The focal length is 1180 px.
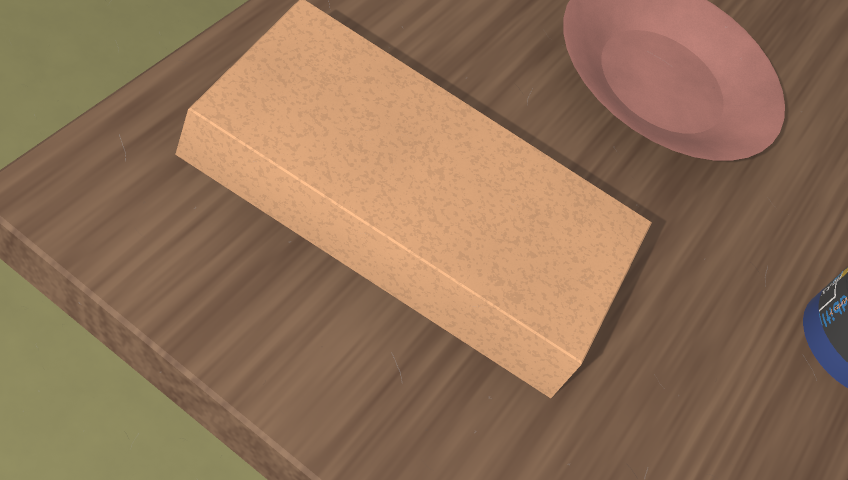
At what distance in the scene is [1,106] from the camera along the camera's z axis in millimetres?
1602

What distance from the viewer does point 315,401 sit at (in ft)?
1.731

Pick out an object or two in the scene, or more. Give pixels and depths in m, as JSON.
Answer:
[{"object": "plate", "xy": [677, 74], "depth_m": 0.744}]

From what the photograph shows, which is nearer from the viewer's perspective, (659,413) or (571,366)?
(571,366)

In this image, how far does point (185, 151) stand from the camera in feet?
1.882

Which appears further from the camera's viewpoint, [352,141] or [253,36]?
[253,36]

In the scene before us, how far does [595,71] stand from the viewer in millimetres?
710

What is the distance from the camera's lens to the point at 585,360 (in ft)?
1.946

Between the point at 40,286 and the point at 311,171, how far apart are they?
13.4 centimetres

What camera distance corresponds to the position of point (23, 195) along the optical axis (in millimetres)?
537

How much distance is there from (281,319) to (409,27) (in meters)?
0.224

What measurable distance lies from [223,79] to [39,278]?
0.416 ft

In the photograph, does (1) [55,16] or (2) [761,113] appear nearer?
(2) [761,113]

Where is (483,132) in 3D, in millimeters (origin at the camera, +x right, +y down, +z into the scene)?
(31, -55, 609)

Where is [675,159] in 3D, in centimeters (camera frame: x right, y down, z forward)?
(14.9, -4.8, 70.4)

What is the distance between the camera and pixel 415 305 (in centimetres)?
57.1

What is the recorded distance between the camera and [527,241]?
57.6 centimetres

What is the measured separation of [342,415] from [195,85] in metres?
0.195
